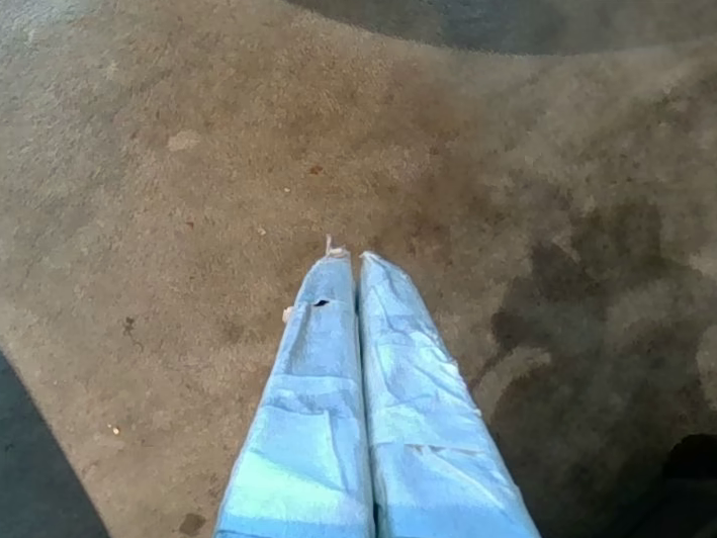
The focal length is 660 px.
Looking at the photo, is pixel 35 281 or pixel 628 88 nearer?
pixel 35 281

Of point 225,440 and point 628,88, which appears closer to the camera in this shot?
point 225,440

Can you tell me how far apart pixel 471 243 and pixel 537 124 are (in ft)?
0.403

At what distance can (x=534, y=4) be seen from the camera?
62.8 centimetres

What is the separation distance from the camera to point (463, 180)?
0.612m

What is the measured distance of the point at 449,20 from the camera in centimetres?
62.2

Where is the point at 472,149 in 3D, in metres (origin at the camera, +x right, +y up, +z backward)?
(0.101, 0.107, -0.615)

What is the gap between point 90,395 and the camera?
0.577 m

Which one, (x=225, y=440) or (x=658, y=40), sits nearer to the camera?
(x=225, y=440)

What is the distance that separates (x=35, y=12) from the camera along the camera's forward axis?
59.7 cm

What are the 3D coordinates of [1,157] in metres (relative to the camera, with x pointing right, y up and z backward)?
(-0.332, 0.105, -0.585)

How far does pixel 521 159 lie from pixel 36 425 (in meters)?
0.506

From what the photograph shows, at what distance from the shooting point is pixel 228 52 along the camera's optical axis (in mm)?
606

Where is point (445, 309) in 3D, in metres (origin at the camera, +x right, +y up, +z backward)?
(0.077, -0.038, -0.602)

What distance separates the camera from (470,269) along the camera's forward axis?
0.608 metres

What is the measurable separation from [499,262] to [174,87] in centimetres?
33.7

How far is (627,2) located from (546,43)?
3.24 inches

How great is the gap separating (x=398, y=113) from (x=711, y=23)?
0.293m

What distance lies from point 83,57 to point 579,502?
24.03 inches

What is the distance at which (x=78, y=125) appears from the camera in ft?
1.942

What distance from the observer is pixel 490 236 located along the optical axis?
611mm
